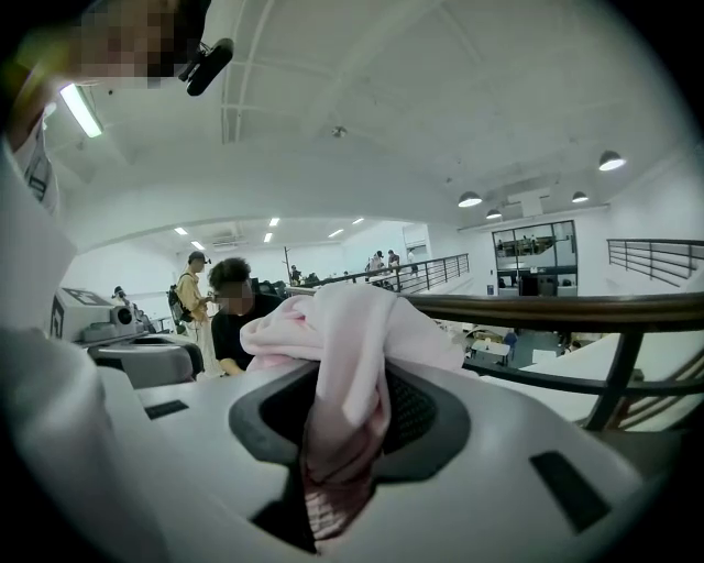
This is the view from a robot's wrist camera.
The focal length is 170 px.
What depth would a depth sensor at the camera report for pixel (371, 195)? Tell me briefly. The depth of pixel (371, 195) is 3.25 meters.
What depth would a depth sensor at the camera report for pixel (297, 155)? Tell me briefly. The depth of pixel (297, 155) is 2.33 meters.
What depth would a depth sensor at the camera report for pixel (300, 211)? Tell me briefly. The depth of pixel (300, 211) is 2.56 meters.
What depth would a depth sensor at the camera report for pixel (362, 142)? Tell me briefly. The depth of pixel (362, 142) is 2.63 meters.
What depth would a depth sensor at the camera report for pixel (481, 191)? Tell me briefly. The depth of pixel (481, 191) is 4.10 meters.
What depth would a depth sensor at the camera report for pixel (339, 153)? Tell me briefly. The depth of pixel (339, 153) is 2.67 meters.
Next, the distance between pixel (297, 155) and pixel (339, 153). Tell me briefly. The estimated distance from pixel (339, 153) to pixel (297, 155) is 0.81 meters.
